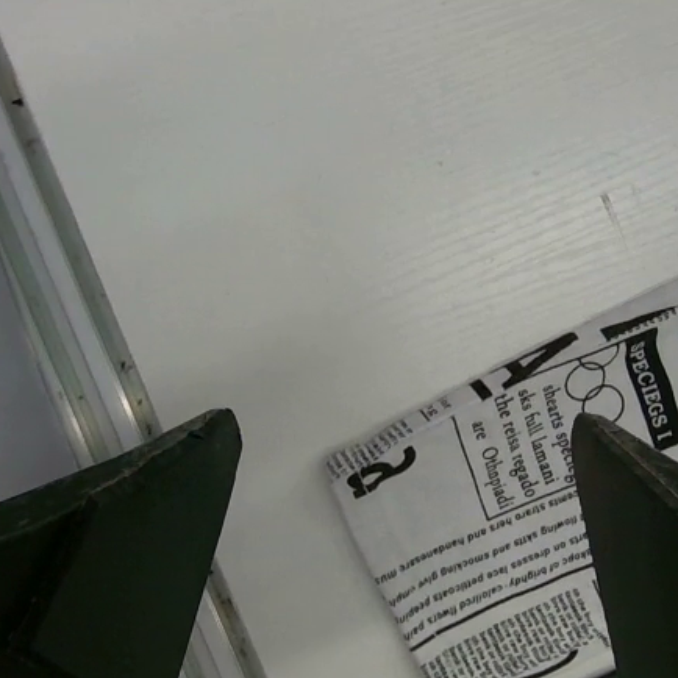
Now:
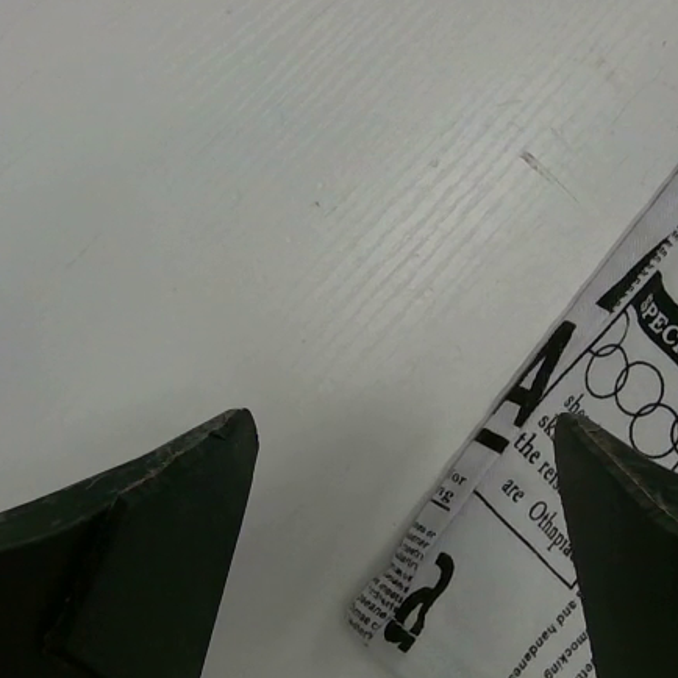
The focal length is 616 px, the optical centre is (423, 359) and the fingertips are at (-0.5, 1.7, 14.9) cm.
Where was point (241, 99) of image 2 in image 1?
[423, 67]
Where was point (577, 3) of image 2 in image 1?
out of view
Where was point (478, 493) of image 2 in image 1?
[454, 419]
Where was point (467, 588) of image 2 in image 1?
[417, 480]
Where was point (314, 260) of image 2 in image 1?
[421, 201]
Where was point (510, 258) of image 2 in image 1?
[556, 266]
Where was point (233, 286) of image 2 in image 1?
[357, 193]
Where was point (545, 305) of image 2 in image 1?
[567, 310]
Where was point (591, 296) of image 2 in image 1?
[600, 322]
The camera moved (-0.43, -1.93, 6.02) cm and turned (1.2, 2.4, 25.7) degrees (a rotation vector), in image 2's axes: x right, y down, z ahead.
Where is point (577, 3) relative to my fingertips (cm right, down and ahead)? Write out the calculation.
In image 1: out of view, so can't triangulate
Depth by eye ≈ 21.6 cm
Right of the camera = (x − centre x) × depth ÷ focal length = (577 − 423) × 21.6 ÷ 616 = 5.4 cm
Down from the camera = (y − centre y) × depth ÷ focal length = (3 − 359) × 21.6 ÷ 616 = -12.5 cm
From the fingertips = (right, down, depth) − fingertips = (5.4, -12.5, 21.6) − (-0.5, 1.7, 14.9) = (5.9, -14.2, 6.7) cm
Would closing now pinch that exact spot? no
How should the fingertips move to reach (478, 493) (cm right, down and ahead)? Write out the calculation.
In image 1: (454, 419)
Lens distortion: small
Without the rotation = (454, 419) rotated by (-1.2, -2.4, -25.7) degrees = (455, 418)
Disparity in y = 418 − 493 = -75 px
Pixels from centre = 418 − 359 = 59 px
Depth = (focal length × move down − pixels from centre × move ahead) ÷ disparity = (616 × (-1.93) − 59 × 6.02) ÷ (-75) = (-1188.88 − 355.18) ÷ (-75) = -1544.06 ÷ (-75) = 20.6 cm
Right of the camera = (x − centre x) × depth ÷ focal length = (478 − 423) × 20.6 ÷ 616 = 1.8 cm
Down from the camera = (y − centre y) × depth ÷ focal length = (493 − 359) × 20.6 ÷ 616 = 4.5 cm
From the fingertips = (right, down, depth) − fingertips = (1.8, 4.5, 20.6) − (-0.5, 1.7, 14.9) = (2.3, 2.8, 5.7) cm
Would closing now pinch that exact spot? no
